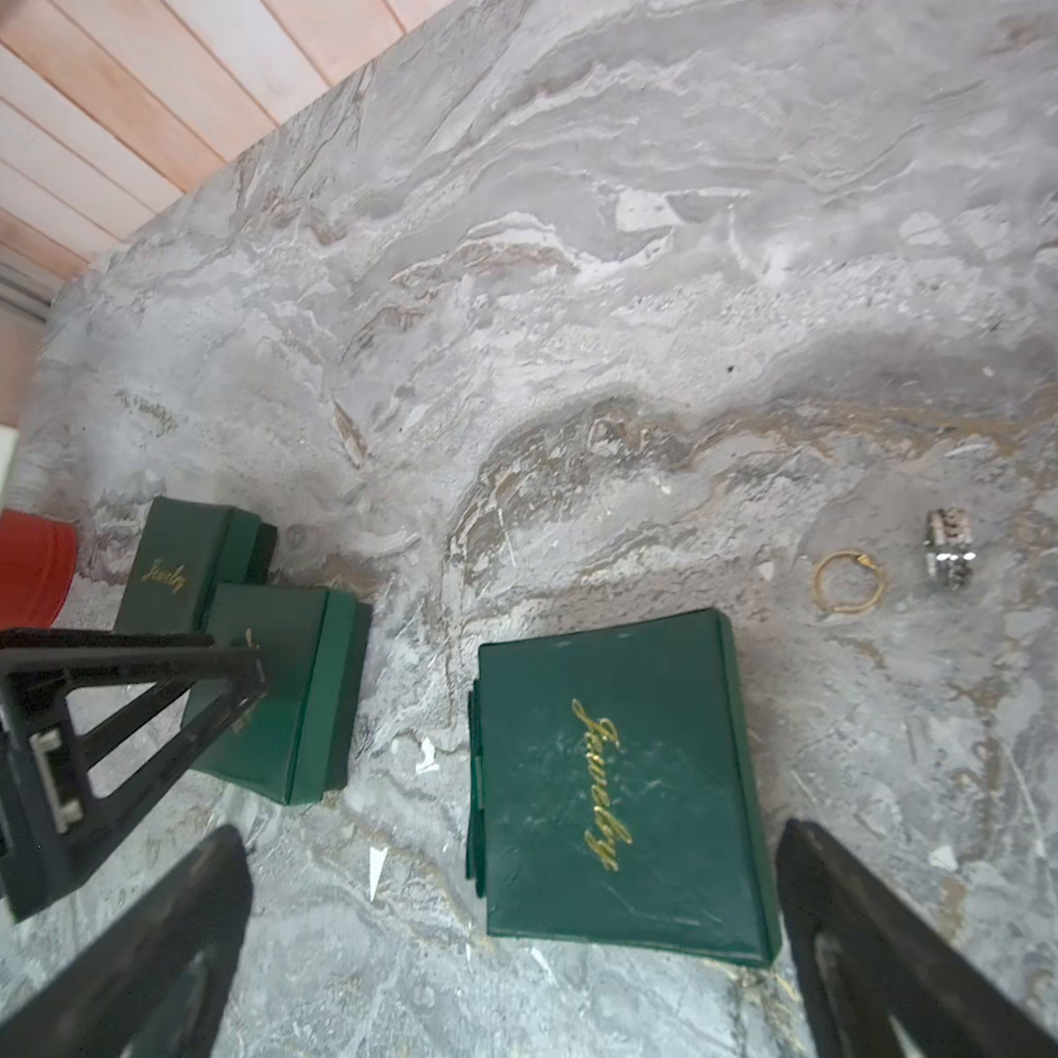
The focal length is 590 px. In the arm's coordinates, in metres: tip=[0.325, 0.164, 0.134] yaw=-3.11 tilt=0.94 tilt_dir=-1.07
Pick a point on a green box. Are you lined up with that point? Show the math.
Green box: at (617, 843)
Where the gripper would land if lowered vertically: (691, 813)
Gap right in the picture ≈ -0.022 m
Gap up in the picture ≈ -0.008 m
Picture right, in the arm's axes = (cos(yaw), sin(yaw)) = (cos(-3.11), sin(-3.11)) = (-1.000, -0.032)
Picture up, in the arm's axes = (-sin(yaw), cos(yaw)) = (0.032, -1.000)
Move = gap right × picture right + gap up × picture up = -0.022 × (-1.000, -0.032) + (-0.008) × (0.032, -1.000) = (0.022, 0.009) m
New position = tip + move = (0.325, 0.164) + (0.022, 0.009) = (0.347, 0.173) m
Distance to move = √(0.022² + 0.009²) = 0.024 m
Lined up (within 0.02 m)? 0.024 ≥ 0.02, so no
